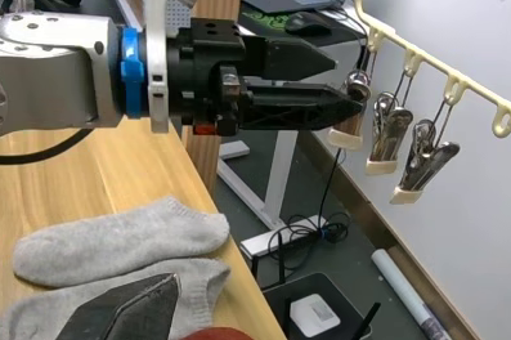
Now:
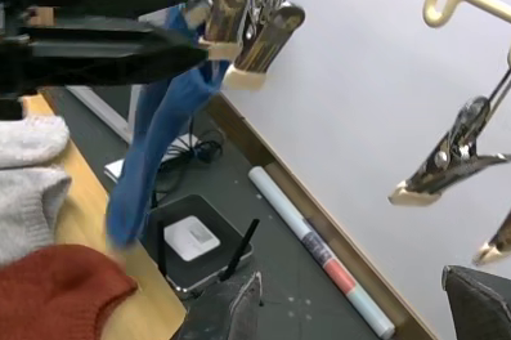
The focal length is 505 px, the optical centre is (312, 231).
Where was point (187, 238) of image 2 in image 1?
[309, 315]
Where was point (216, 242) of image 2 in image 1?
[337, 321]
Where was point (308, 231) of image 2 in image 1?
[428, 317]
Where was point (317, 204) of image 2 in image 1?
[437, 289]
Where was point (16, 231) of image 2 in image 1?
[184, 312]
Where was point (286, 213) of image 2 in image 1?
[406, 297]
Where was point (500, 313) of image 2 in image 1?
on the gripper
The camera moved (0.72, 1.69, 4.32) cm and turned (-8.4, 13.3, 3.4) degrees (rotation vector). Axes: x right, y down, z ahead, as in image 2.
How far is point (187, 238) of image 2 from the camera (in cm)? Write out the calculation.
Match in image 1: (309, 315)
Lens distortion: small
Corrected for the turn = (309, 315) rotated by (8.4, -13.3, -3.4) degrees = (193, 245)
Parallax in y = 245 - 238 = 7 px, too small to triangulate
Estimated depth: about 113.9 cm
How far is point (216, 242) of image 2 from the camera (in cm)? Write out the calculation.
Match in image 1: (337, 321)
Lens distortion: small
Corrected for the turn = (337, 321) rotated by (8.4, -13.3, -3.4) degrees = (222, 248)
Parallax in x = 222 - 216 = 6 px, too small to triangulate
Estimated depth: about 116.5 cm
